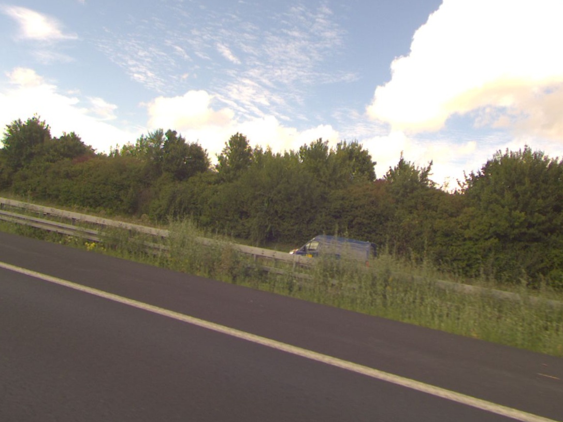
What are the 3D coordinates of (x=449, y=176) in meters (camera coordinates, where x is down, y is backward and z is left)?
(-2.90, -44.96, -14.94)

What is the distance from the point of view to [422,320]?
976 cm

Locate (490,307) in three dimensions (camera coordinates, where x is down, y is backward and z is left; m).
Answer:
(1.87, -10.10, -4.22)

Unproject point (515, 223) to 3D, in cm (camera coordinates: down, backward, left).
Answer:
(92, -3771, -1753)

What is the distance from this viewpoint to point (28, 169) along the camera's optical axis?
203 ft

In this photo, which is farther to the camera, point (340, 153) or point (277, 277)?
point (340, 153)

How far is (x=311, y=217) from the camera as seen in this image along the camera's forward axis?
44743mm

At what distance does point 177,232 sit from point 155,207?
1506 inches

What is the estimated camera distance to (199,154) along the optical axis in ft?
180

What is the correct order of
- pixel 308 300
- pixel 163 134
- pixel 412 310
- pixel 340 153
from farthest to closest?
pixel 163 134 → pixel 340 153 → pixel 308 300 → pixel 412 310

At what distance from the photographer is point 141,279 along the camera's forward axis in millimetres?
9929

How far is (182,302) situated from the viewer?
8.11 meters

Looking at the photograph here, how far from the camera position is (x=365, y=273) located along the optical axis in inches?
458

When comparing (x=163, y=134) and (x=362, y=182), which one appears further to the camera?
(x=163, y=134)

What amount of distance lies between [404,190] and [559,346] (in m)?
36.8

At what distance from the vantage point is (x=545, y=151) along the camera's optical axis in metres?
39.6

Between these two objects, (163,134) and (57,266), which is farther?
(163,134)

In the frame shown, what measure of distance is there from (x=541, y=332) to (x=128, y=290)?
7.40 meters

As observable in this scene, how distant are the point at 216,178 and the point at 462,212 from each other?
23.7 meters

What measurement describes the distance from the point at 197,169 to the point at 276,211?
12.1 meters

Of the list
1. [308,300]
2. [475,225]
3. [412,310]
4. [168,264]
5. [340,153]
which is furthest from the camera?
[340,153]

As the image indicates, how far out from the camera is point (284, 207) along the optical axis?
46.7 metres

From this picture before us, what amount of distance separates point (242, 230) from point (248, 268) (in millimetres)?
33407
